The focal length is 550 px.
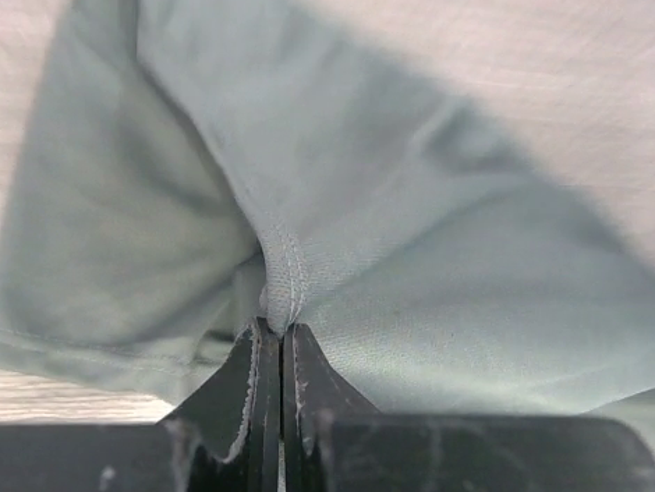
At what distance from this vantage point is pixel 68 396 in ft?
0.803

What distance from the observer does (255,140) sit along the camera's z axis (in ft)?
0.857

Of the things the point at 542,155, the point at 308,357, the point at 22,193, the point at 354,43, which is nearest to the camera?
the point at 308,357

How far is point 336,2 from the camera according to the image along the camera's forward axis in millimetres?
280

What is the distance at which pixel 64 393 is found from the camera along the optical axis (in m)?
0.244

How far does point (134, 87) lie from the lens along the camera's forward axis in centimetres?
25.0

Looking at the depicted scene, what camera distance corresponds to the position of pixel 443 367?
26.2cm

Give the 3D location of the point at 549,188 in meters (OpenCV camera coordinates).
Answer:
(0.124, -0.032, 0.315)

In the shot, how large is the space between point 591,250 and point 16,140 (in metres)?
0.300

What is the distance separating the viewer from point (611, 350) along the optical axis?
11.58 inches

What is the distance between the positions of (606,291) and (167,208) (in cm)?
23.6

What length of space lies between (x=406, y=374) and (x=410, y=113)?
0.435 feet

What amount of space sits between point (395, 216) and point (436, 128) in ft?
0.186

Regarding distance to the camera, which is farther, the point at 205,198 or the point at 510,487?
the point at 205,198

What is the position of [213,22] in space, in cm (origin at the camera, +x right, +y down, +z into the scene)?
(-5.4, -10.5, 25.8)

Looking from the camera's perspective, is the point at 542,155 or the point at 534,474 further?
the point at 542,155

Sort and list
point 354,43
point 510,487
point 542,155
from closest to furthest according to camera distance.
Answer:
point 510,487 < point 354,43 < point 542,155

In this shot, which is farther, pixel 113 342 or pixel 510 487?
pixel 113 342

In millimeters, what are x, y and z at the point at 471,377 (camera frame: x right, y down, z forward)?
(70, 64, 268)

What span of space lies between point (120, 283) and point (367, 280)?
0.379 feet

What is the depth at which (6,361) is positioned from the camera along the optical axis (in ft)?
0.773

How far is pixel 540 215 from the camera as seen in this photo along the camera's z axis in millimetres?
306

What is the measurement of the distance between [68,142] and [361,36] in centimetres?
15.3
